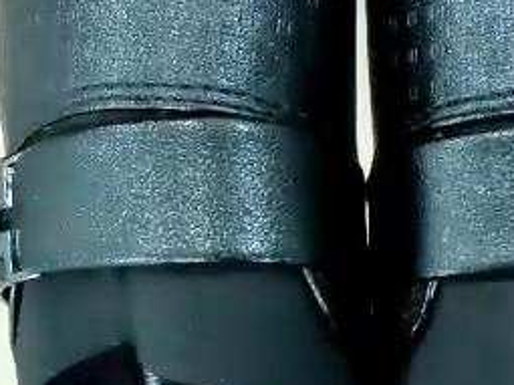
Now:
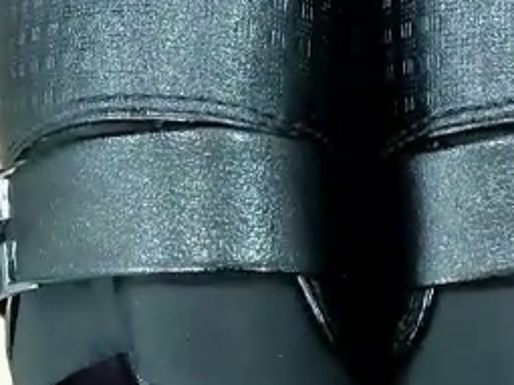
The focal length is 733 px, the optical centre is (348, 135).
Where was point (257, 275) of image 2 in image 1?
moved
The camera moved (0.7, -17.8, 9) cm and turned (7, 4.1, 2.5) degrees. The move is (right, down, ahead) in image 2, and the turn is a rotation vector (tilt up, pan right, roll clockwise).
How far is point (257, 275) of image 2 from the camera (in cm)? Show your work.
Same point in image 1: it moved, so can't triangulate
Depth ~ 10.3 cm
